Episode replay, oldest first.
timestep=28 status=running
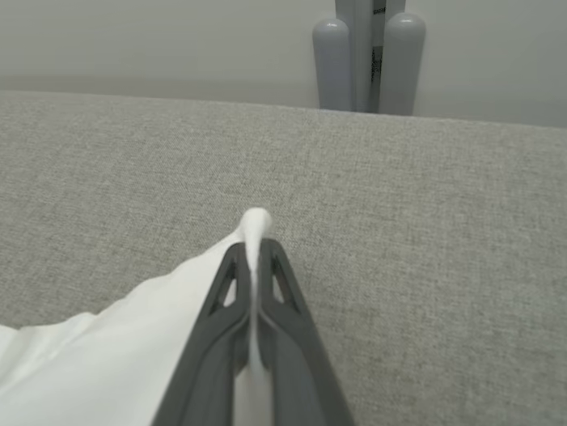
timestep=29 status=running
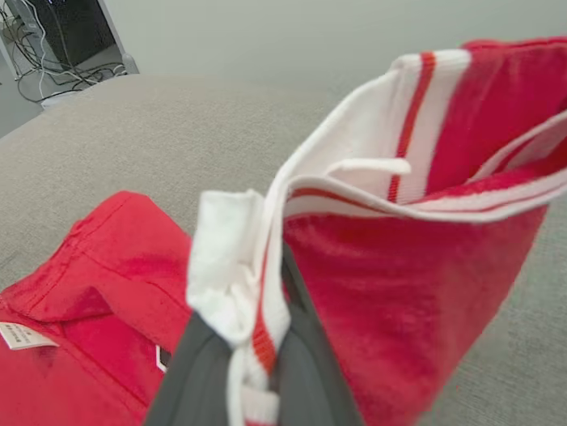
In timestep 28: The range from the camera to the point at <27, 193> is 20.0 centimetres.
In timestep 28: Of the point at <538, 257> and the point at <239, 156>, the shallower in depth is the point at <538, 257>.
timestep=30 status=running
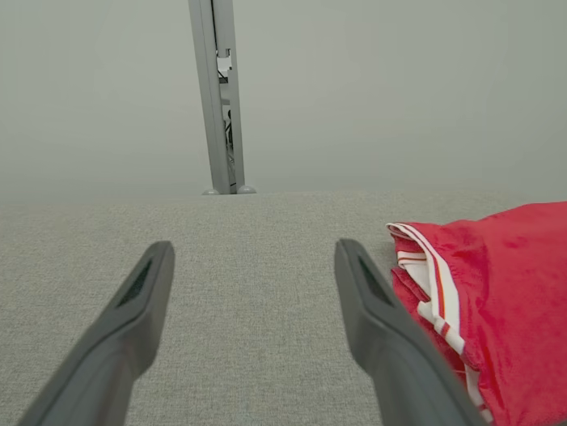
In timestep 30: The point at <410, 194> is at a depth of 49.9 centimetres.
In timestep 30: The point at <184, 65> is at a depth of 69.1 centimetres.
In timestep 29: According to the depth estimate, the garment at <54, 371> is 25.1 centimetres from the camera.
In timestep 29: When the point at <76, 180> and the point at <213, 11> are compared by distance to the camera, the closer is the point at <76, 180>.
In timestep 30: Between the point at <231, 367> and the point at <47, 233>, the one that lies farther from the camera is the point at <47, 233>.
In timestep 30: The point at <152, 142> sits 75.1 centimetres from the camera.
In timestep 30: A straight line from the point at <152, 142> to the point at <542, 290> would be 67.1 centimetres long.
